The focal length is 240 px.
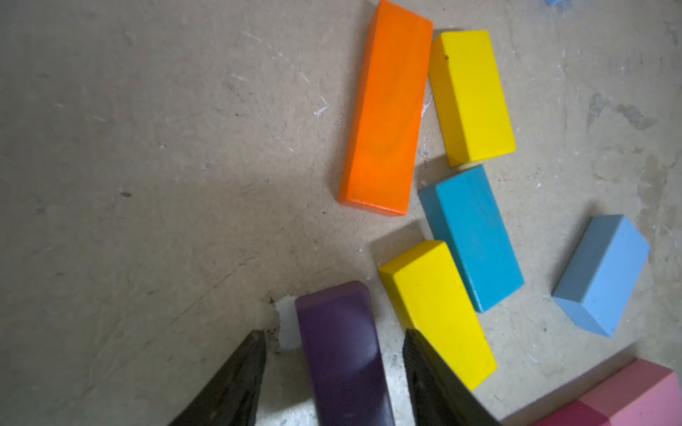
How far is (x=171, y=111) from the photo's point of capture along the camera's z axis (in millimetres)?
96

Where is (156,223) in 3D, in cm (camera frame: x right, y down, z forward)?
(-7.0, 0.5, 9.2)

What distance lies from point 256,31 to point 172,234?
89 mm

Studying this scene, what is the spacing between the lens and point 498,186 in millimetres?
135

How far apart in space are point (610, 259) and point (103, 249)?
242mm

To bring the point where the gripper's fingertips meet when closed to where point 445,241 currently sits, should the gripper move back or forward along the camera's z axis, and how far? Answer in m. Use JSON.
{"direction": "forward", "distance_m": 0.018}

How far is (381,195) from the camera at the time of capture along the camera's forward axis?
0.332 ft

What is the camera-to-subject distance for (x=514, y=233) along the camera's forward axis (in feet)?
0.44

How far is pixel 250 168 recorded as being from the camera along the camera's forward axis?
4.02 inches

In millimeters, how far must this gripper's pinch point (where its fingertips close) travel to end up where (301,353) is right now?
19

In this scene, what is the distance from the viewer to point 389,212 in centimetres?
10.4

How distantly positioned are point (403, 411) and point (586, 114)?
0.672 feet

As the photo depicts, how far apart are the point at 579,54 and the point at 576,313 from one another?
15.9 centimetres

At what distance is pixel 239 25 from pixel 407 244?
0.398ft

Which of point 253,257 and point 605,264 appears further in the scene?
point 605,264

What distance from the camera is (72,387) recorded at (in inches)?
3.23

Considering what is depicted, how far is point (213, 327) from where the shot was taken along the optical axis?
94 mm

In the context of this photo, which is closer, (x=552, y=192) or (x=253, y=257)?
(x=253, y=257)

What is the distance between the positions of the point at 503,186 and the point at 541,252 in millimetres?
44

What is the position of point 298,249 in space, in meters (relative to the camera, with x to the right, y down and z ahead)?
(-0.018, 0.016, 0.105)

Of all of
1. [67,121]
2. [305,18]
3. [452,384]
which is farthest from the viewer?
[305,18]

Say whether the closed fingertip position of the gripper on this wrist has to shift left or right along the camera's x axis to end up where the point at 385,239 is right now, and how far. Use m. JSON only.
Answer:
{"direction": "right", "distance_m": 0.022}

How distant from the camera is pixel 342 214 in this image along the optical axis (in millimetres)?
111

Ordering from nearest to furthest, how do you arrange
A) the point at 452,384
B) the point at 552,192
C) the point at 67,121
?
the point at 452,384, the point at 67,121, the point at 552,192

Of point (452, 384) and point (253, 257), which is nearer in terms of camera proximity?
point (452, 384)

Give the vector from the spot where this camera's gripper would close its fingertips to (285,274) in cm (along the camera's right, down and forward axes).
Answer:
(-2.3, -2.4, 0.7)

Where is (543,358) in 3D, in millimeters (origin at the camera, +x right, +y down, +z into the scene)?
(115, 78, 134)
